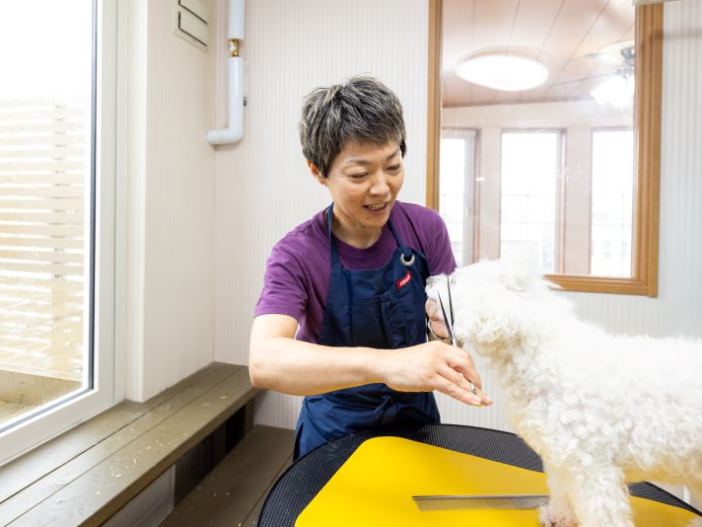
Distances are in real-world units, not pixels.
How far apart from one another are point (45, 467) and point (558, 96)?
213cm

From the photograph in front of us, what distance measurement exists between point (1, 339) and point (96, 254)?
0.39m

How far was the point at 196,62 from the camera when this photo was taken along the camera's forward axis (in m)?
1.93

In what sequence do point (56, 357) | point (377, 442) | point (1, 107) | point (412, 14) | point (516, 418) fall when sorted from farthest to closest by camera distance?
point (412, 14) > point (56, 357) > point (1, 107) > point (377, 442) > point (516, 418)

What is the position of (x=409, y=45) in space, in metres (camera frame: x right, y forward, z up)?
(0.24, 1.82, 0.91)

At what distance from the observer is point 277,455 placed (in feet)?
6.16

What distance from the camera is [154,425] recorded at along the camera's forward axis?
150 centimetres

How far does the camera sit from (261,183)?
2.03m

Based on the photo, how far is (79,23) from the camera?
1.52 metres

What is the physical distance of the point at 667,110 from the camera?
62.3 inches

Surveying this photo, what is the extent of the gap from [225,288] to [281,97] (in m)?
0.94

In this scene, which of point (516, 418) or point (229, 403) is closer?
point (516, 418)

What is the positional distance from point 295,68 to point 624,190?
4.77 feet

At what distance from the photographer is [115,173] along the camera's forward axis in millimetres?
1623

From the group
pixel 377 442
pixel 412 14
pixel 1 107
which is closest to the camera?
pixel 377 442

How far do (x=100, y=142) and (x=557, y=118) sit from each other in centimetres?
172

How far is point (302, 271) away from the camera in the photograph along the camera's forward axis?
974mm

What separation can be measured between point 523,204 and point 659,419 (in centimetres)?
129

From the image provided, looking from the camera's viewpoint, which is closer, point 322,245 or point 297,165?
point 322,245

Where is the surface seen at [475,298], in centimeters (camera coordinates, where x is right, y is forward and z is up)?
(20, 69, -6)

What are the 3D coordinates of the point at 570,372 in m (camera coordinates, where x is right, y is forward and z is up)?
(0.32, 0.64, -0.16)

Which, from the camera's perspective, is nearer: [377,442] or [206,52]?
[377,442]

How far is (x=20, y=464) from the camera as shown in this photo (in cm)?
125
